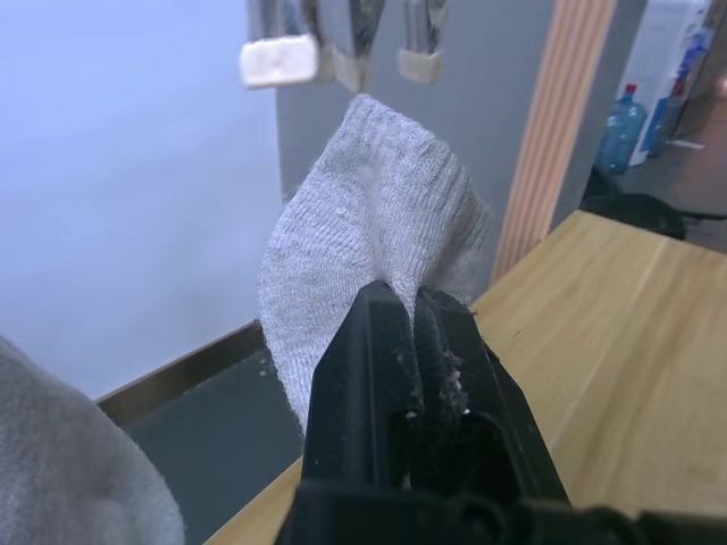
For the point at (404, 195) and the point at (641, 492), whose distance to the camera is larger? the point at (641, 492)
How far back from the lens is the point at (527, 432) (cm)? 6.4cm
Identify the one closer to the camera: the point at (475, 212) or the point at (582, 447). the point at (475, 212)
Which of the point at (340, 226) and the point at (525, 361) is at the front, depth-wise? the point at (340, 226)
